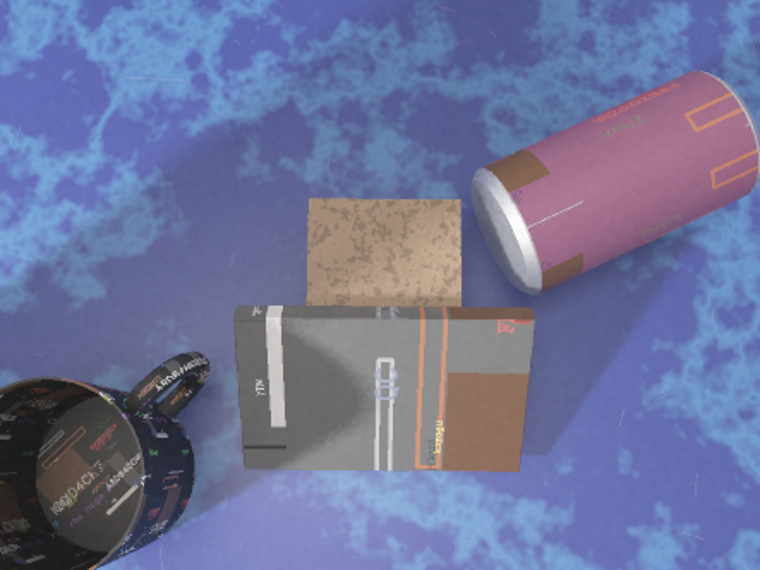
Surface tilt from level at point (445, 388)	36°
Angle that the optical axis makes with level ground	79°
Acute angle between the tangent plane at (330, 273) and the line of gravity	90°
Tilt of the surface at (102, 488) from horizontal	0°
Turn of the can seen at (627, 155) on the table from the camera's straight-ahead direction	61°
